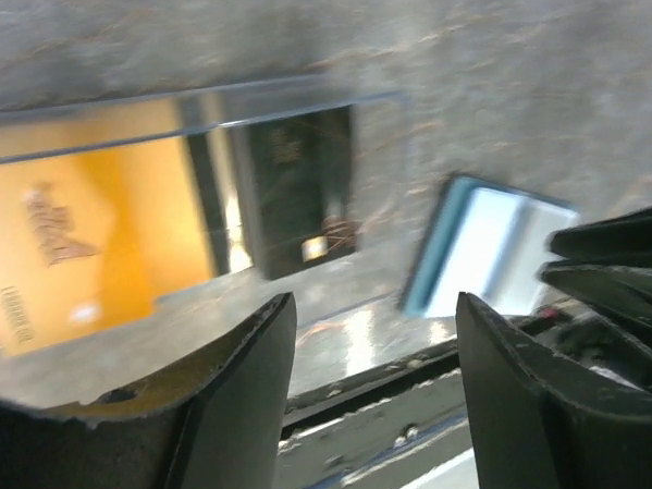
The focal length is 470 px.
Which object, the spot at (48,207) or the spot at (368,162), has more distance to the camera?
the spot at (368,162)

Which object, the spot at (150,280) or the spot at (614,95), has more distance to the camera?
the spot at (614,95)

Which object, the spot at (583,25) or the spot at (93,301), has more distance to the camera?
the spot at (583,25)

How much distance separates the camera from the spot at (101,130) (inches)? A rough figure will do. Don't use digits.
eight inches

